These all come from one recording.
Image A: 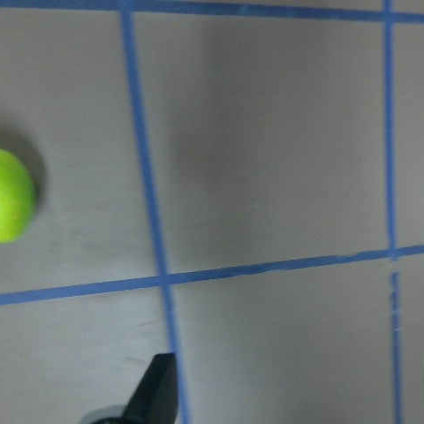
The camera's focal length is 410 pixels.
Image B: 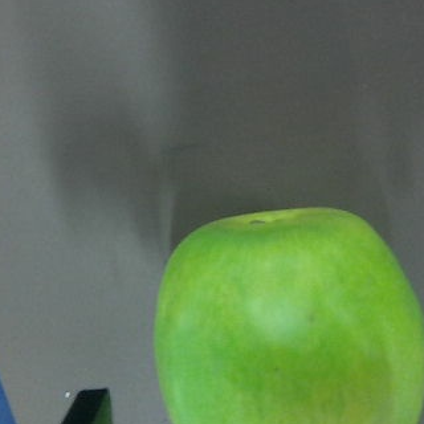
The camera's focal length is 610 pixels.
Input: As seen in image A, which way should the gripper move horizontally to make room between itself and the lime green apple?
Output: right
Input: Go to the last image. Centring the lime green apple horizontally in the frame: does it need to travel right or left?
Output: left
